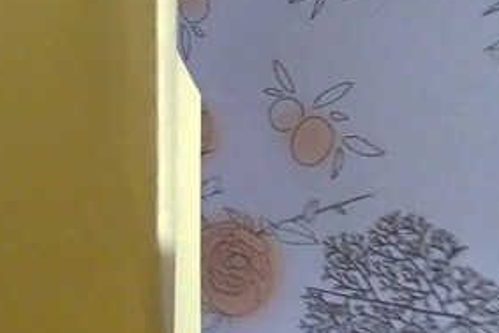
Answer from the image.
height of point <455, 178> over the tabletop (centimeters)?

0.0

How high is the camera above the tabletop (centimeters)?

15.9

